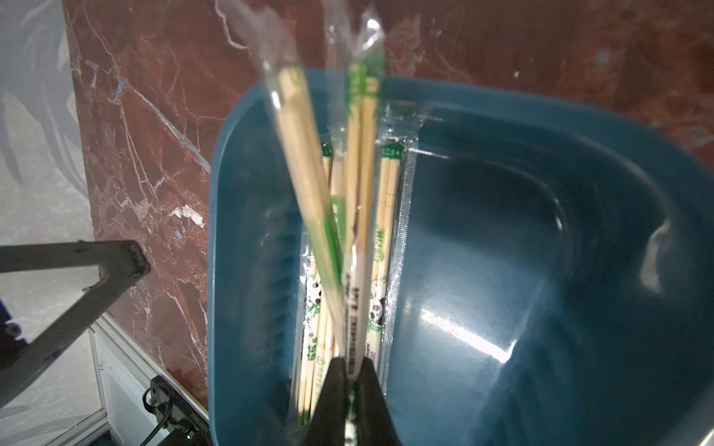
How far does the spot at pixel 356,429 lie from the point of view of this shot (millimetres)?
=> roughly 71 millimetres
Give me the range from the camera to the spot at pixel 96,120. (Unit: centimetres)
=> roughly 28.7 centimetres
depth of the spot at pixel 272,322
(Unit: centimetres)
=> roughly 18.1 centimetres
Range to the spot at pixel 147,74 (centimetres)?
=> roughly 22.6 centimetres
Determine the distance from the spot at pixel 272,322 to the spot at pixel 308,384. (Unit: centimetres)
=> roughly 5.4 centimetres
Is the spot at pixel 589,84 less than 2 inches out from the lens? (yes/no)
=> no
